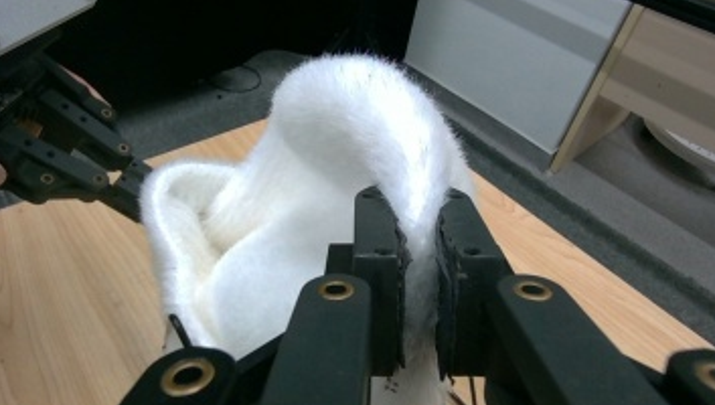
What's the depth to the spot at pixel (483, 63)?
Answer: Looks like 153.2 cm.
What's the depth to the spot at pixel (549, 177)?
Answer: Looks like 150.4 cm.
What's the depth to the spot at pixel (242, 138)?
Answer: Looks like 54.5 cm.
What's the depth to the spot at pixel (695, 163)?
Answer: Looks like 152.8 cm.
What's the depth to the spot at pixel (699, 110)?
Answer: Looks like 111.2 cm.
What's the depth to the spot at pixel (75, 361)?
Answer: Looks like 33.8 cm.
